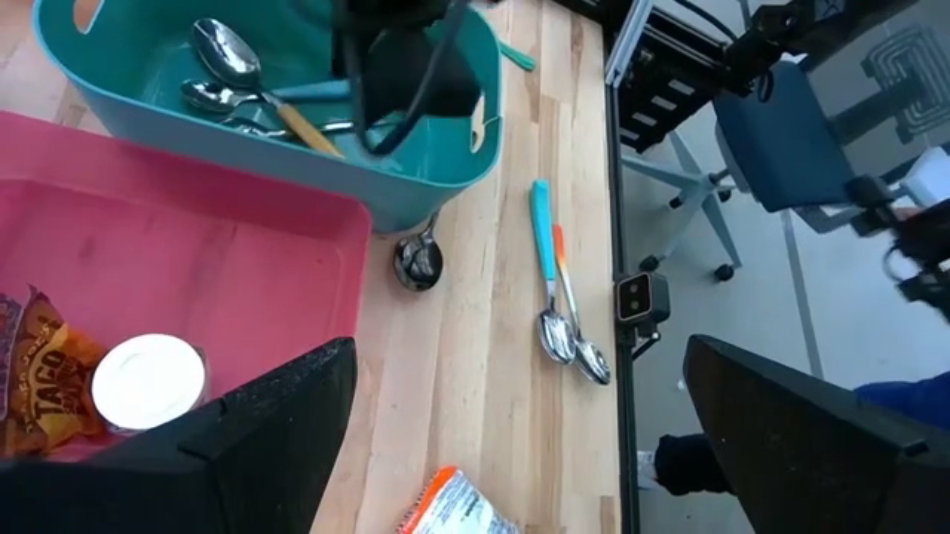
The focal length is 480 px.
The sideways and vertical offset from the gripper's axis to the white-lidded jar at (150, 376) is 16.2 cm to the left and 6.5 cm down.
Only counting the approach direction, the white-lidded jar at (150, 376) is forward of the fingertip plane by 9.3 cm.
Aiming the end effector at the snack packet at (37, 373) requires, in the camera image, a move down.
